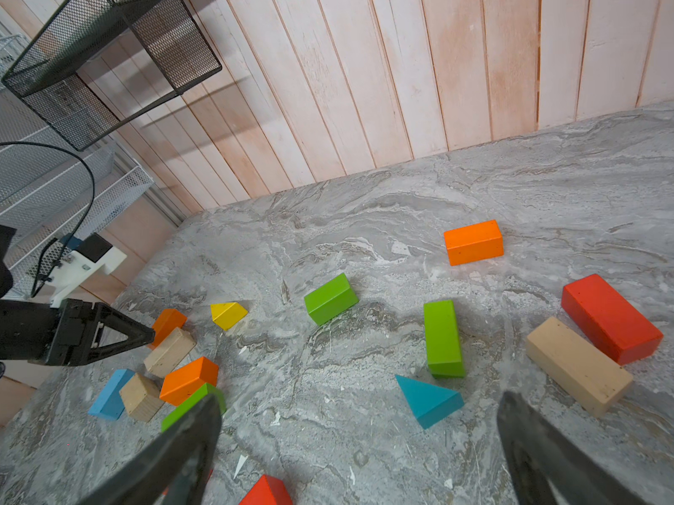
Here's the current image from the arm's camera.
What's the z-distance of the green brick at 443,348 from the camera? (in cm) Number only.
25.2

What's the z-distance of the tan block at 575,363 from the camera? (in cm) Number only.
20.5

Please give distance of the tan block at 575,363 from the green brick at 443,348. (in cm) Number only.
9.6

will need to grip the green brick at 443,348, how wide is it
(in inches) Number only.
1.2

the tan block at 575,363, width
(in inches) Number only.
1.5

